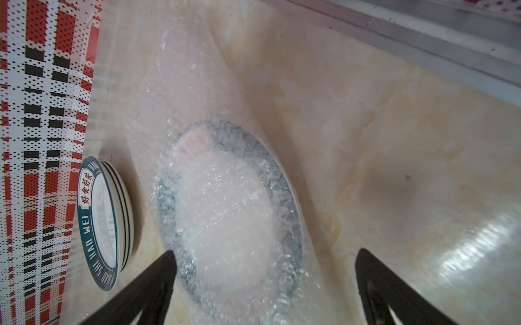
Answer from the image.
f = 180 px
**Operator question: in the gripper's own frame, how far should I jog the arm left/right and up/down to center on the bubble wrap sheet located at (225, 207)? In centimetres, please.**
Left 3.3 centimetres / down 2.1 centimetres

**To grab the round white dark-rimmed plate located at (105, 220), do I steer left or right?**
Left

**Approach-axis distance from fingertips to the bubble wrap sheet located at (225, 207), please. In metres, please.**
0.066 metres

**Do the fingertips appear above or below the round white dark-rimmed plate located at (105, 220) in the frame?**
Below

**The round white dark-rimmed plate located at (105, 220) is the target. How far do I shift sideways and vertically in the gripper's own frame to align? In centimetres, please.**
Left 28.3 centimetres / down 15.1 centimetres

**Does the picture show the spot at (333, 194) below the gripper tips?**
No

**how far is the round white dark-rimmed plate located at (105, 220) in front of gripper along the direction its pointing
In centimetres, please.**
18.4 centimetres

